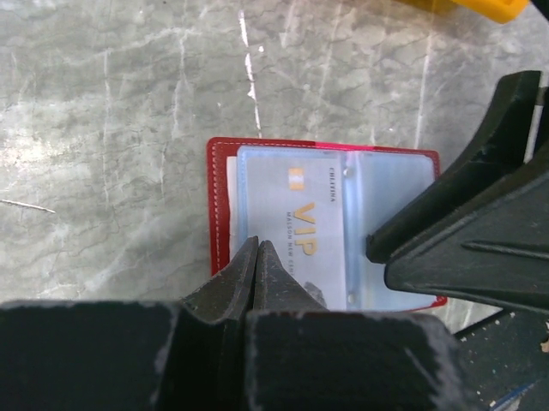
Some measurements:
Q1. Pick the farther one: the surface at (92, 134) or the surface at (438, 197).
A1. surface at (438, 197)

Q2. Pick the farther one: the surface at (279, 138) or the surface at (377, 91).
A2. surface at (377, 91)

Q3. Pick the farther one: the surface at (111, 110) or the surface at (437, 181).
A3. surface at (437, 181)

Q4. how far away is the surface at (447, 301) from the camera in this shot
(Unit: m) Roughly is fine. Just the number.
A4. 0.23

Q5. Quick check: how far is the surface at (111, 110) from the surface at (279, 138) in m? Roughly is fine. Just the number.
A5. 0.08

